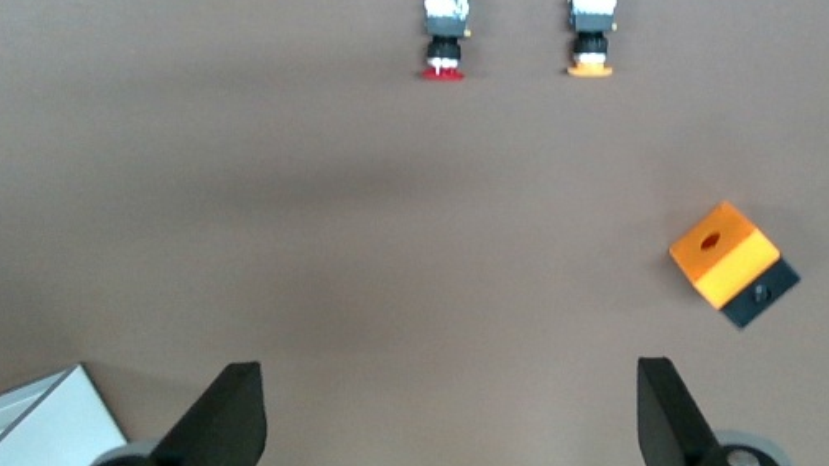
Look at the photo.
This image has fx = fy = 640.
Which direction along each gripper axis, and how far, to get the fingertips on the toy figurine @ (443, 37)? Answer: left: 0.027 metres; up: 0.102 metres; forward: 0.395 metres
